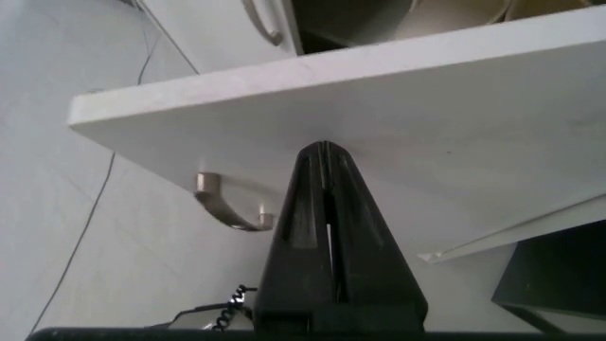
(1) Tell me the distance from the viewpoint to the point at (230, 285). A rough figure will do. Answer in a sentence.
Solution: It's 38 inches away.
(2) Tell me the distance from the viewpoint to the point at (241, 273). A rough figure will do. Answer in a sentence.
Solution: It's 39 inches away.
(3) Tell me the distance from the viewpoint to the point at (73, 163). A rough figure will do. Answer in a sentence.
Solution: It's 51 inches away.
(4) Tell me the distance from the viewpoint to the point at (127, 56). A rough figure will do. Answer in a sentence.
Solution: It's 56 inches away.
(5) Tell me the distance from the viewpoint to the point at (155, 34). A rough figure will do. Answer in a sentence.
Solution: It's 56 inches away.
